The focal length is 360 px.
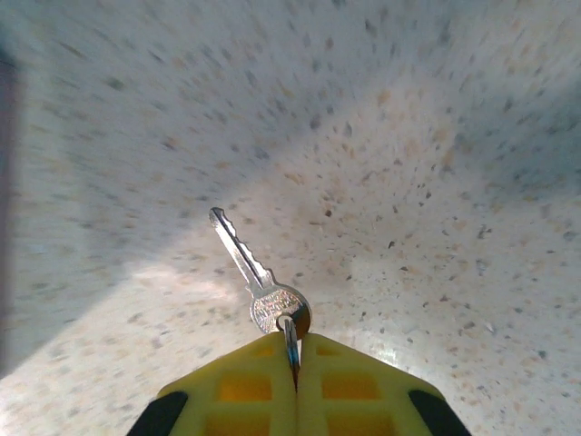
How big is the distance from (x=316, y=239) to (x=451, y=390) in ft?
0.228

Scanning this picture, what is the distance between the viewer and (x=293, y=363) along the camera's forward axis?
7.4cm

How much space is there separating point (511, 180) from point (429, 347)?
0.193ft

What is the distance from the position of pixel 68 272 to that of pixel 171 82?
0.242 ft

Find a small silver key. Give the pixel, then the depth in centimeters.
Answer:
(259, 282), 11.3 centimeters

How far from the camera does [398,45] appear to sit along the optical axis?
0.100 meters

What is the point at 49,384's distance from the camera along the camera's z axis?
0.429 ft

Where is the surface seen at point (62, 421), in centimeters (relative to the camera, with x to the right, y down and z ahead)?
(-8.7, 7.6, 13.4)

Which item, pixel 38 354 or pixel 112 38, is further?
pixel 38 354

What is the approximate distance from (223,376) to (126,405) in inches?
3.33

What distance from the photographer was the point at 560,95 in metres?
0.100

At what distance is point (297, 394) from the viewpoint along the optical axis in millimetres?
63

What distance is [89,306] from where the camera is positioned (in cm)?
12.4

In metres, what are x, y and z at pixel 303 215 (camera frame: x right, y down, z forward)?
(0.004, -0.002, 0.112)

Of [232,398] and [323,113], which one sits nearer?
[232,398]

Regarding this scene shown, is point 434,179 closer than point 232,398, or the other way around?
point 232,398

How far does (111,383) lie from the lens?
0.129 m

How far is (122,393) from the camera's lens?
12.9 centimetres
